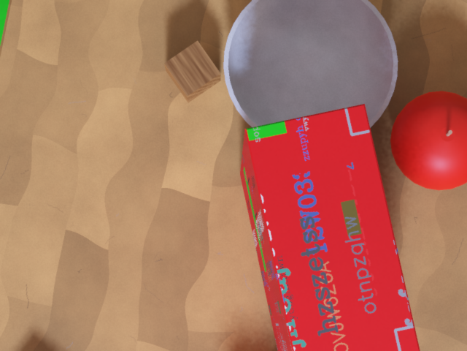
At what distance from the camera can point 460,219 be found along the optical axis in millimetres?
921

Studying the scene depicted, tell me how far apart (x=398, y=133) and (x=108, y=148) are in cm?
19.6

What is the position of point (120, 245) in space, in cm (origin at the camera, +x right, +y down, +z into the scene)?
(-7.6, 4.7, 91.7)

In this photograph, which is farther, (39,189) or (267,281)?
(39,189)

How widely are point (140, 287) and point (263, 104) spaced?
149 mm

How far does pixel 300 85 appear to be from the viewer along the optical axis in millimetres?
926

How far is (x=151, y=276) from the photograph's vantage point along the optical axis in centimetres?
91.5

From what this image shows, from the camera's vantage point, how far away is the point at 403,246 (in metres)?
0.919

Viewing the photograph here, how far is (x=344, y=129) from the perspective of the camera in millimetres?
709

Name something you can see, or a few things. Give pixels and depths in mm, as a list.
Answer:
- cube (193, 72): 903 mm

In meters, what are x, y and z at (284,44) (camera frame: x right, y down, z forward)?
(0.035, -0.089, 0.929)

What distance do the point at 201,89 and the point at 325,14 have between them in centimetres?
9.9

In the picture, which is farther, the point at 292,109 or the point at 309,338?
the point at 292,109

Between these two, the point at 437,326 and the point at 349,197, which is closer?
the point at 349,197

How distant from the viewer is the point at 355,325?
698 mm

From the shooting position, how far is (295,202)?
70.5cm

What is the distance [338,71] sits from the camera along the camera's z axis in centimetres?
92.7

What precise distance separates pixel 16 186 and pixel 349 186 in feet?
0.978
